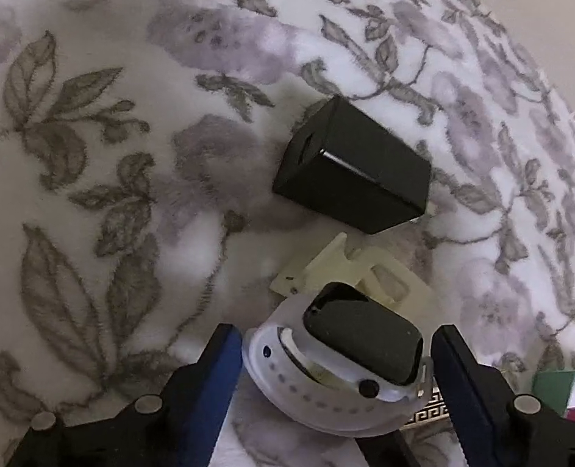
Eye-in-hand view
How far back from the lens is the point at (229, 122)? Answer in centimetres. 15.5 cm
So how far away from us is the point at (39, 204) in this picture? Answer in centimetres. 11.7 cm
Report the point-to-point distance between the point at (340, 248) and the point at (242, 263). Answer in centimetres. 3.8 cm
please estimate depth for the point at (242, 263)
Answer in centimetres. 14.2 cm
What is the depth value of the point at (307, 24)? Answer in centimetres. 18.8 cm
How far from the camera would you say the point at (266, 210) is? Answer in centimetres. 15.2 cm
